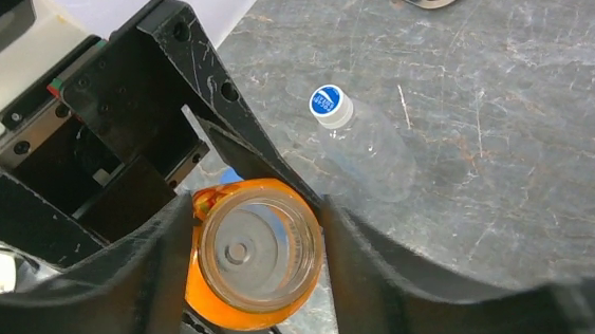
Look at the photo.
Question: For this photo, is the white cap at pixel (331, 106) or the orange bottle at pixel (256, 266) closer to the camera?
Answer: The orange bottle.

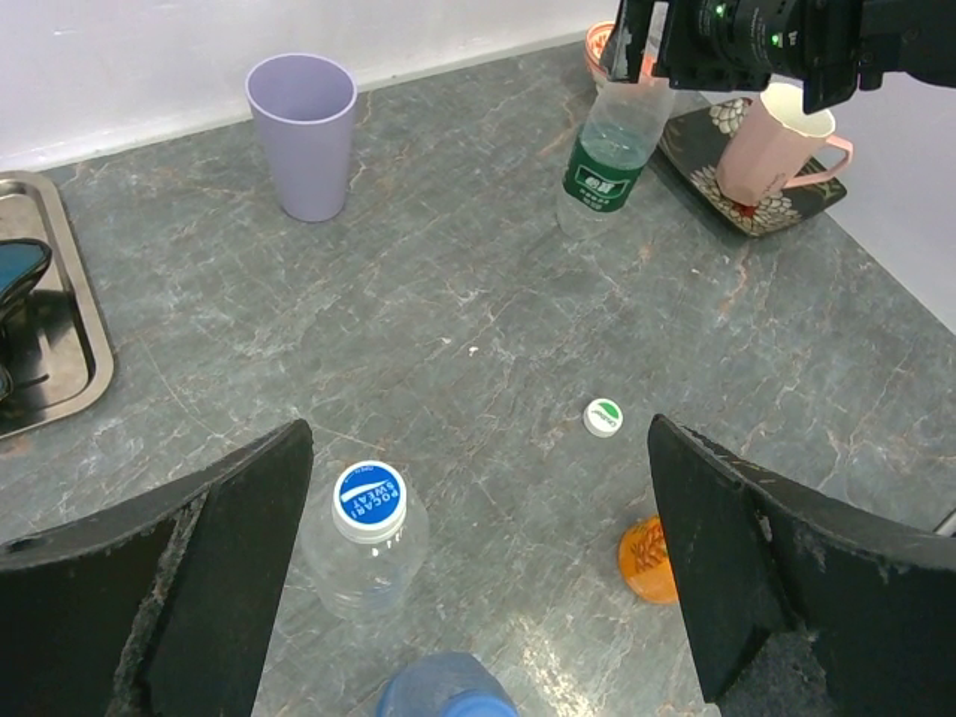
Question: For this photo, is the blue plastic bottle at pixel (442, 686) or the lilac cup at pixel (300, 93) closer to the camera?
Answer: The blue plastic bottle.

